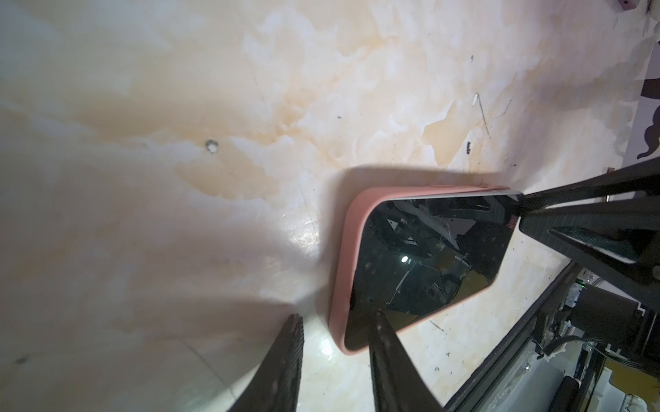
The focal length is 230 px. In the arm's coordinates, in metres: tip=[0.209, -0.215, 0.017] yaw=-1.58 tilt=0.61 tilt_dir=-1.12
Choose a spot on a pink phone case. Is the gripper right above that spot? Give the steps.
Pink phone case: at (347, 256)
Spot straight below the gripper: (323, 319)
Error right in the image ≈ 0.009 m
Error up in the image ≈ 0.027 m
Image right, in the arm's axes = (cos(yaw), sin(yaw)) = (cos(-1.58), sin(-1.58)) = (-0.009, -1.000)
Image up, in the arm's axes = (-sin(yaw), cos(yaw)) = (1.000, -0.009)
Move = error right * image right + error up * image up = 0.009 * (-0.009, -1.000) + 0.027 * (1.000, -0.009) = (0.027, -0.009) m
New position = tip + move = (0.209, -0.215) + (0.027, -0.009) = (0.236, -0.224) m
Length of the move = sqrt(0.027^2 + (-0.009)^2) = 0.028 m
Lined up (within 0.02 m)? 0.028 >= 0.02, so no
